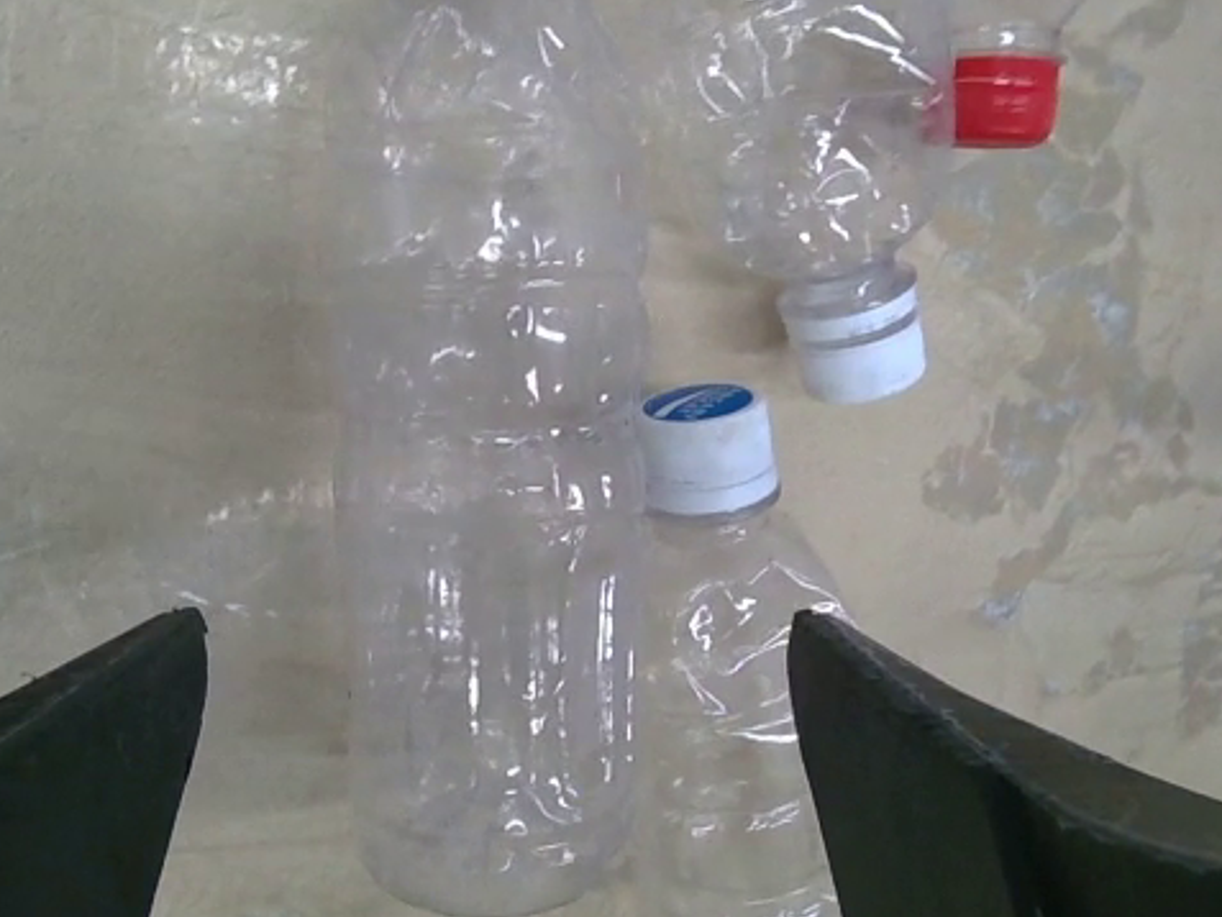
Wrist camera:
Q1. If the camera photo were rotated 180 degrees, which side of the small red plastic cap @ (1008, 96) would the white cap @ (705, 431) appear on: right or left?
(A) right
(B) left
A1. (A)

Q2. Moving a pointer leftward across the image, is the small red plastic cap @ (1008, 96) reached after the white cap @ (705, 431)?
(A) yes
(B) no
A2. (B)

